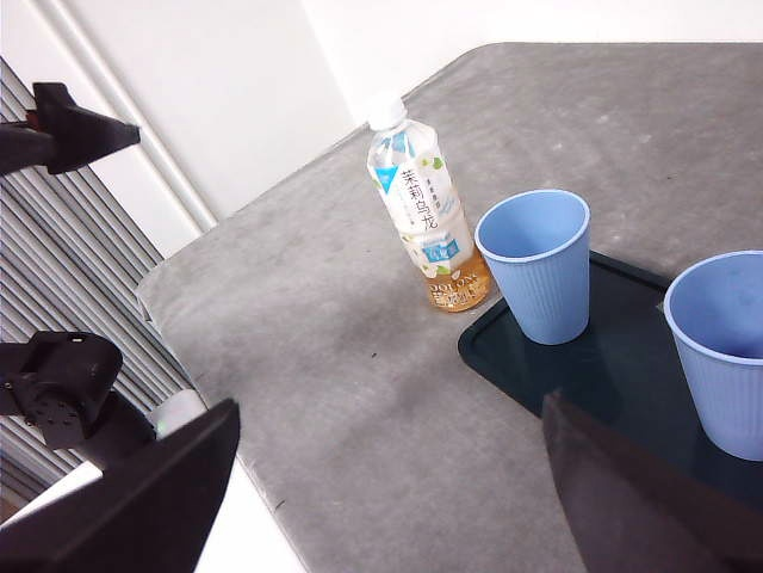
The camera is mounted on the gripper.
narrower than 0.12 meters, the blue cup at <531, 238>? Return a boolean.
True
